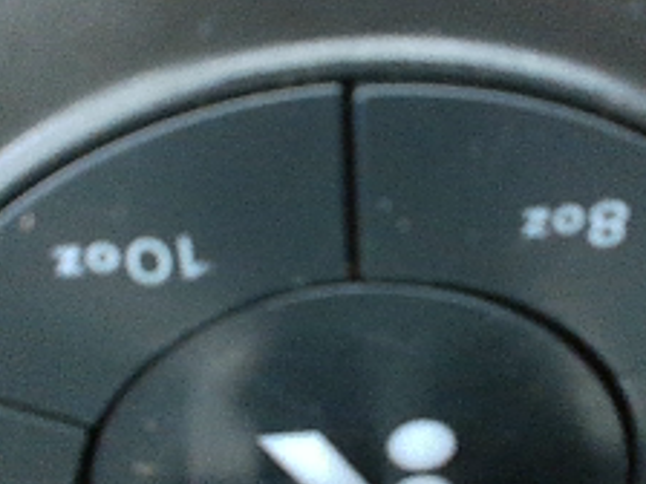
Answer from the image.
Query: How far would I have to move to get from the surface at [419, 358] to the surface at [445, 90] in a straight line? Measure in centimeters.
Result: 1.9 centimetres.
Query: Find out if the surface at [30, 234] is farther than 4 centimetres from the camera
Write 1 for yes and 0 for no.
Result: 1
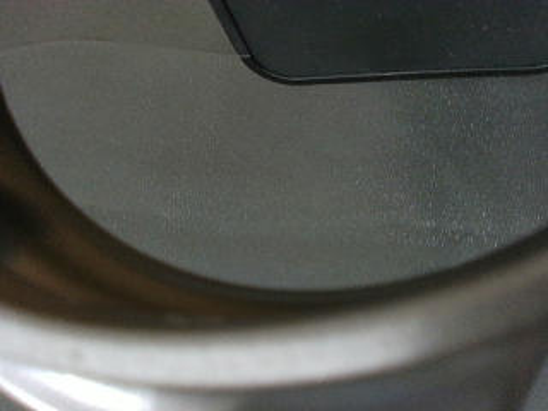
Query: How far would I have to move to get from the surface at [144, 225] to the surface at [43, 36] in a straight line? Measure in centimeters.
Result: 20.7 centimetres.
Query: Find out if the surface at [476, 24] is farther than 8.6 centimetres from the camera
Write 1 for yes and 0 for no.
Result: 1
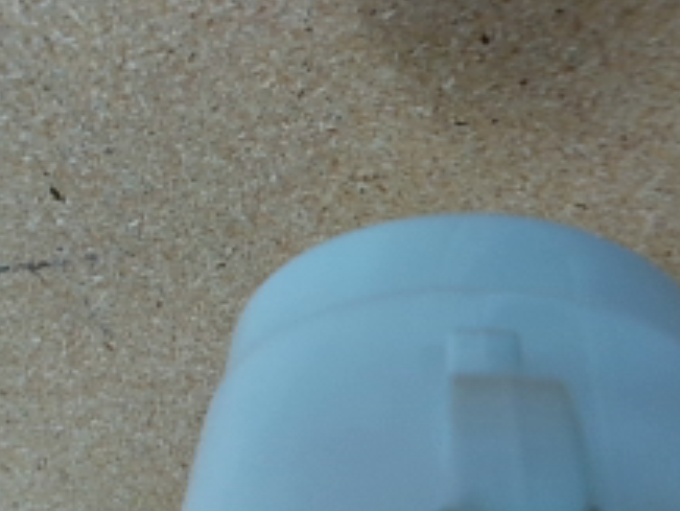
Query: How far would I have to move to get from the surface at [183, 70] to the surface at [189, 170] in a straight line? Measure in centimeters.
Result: 2.9 centimetres.
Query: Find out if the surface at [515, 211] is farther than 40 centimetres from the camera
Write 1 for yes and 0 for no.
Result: 0
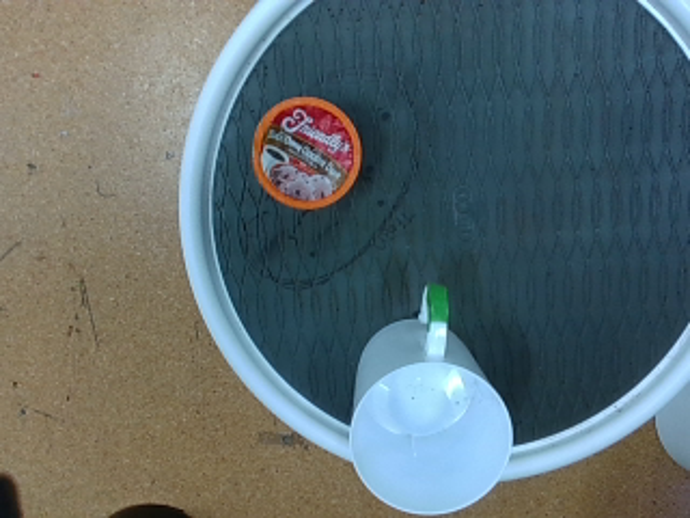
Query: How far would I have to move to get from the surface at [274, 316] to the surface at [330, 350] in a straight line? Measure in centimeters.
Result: 3.7 centimetres.
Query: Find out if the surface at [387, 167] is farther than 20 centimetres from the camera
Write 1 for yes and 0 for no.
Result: 1
